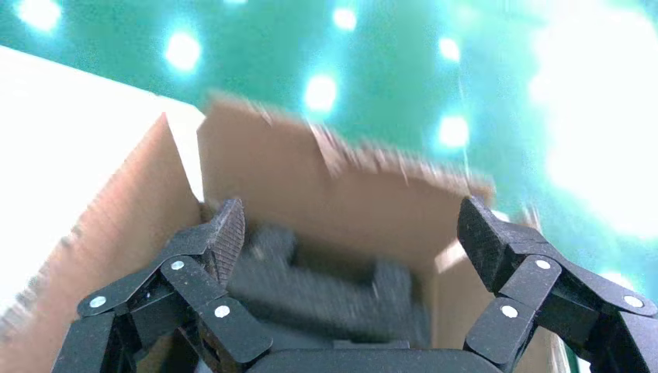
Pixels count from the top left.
Q1. From this vantage point, how far off is the foam at (326,287) in mm?
A1. 377

Q2. From this vantage point, how far off is the carton wall at (311,182) in mm?
A2. 327

Q3. From this vantage point, how far off is the point at (96,91) in mm?
A3. 482

Q4. From this vantage point, how far off is the point at (148,76) in mm?
A4. 532

Q5. From this vantage point, how far off is the point at (453,228) in mm?
A5. 332

